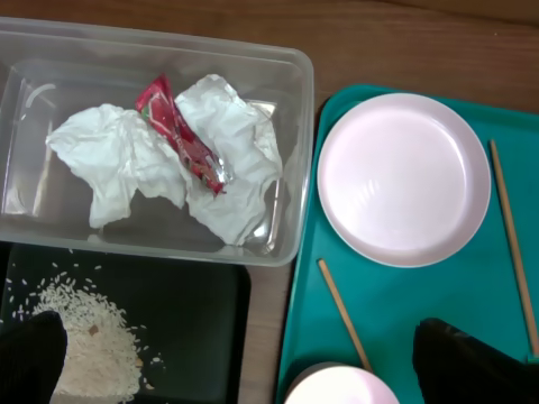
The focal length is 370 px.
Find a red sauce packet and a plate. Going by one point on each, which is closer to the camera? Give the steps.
Red sauce packet: pixel (184, 134), depth: about 36.7 cm
Plate: pixel (403, 178), depth: about 40.7 cm
Depths: 36.7 < 40.7
Answer: red sauce packet
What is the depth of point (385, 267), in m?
0.400
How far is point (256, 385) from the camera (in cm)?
38.8
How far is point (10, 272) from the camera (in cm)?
38.9
